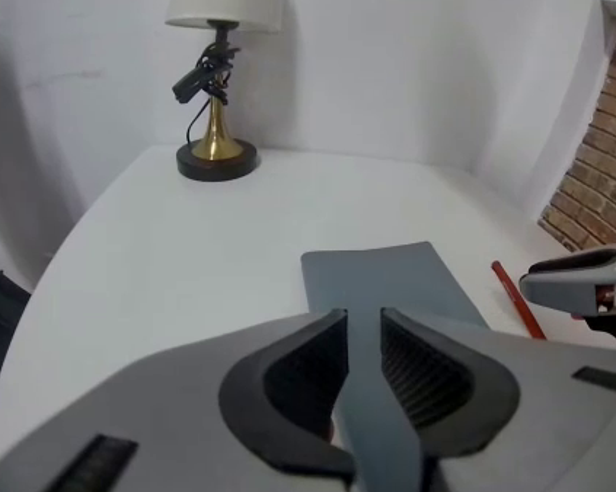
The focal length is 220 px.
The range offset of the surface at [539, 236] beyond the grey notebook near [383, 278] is 9.7 cm.
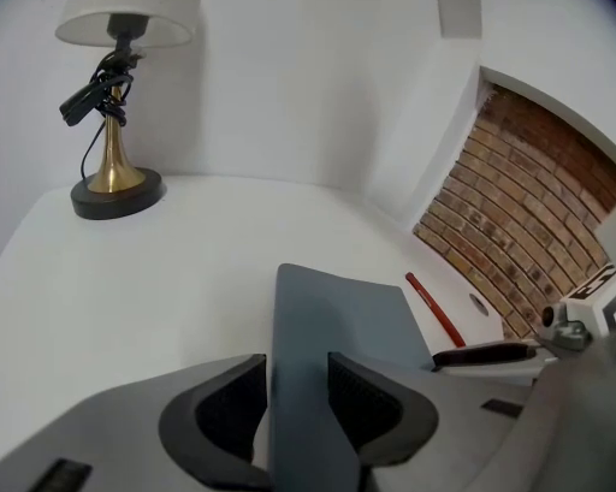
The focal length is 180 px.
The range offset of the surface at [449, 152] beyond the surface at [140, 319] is 49.0 cm.
